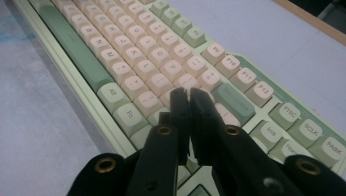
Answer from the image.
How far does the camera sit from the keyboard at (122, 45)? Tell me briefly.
Seen from the camera, the keyboard at (122, 45) lies at a depth of 6.5 inches.
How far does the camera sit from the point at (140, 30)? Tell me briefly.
Seen from the camera, the point at (140, 30) lies at a depth of 7.0 inches.
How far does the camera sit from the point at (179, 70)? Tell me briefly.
Seen from the camera, the point at (179, 70) lies at a depth of 6.2 inches.
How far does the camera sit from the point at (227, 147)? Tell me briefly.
Seen from the camera, the point at (227, 147) lies at a depth of 2.5 inches.
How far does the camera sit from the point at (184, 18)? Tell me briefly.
Seen from the camera, the point at (184, 18) lies at a depth of 7.4 inches.
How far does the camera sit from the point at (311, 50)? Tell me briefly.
Seen from the camera, the point at (311, 50) lies at a depth of 10.6 inches.
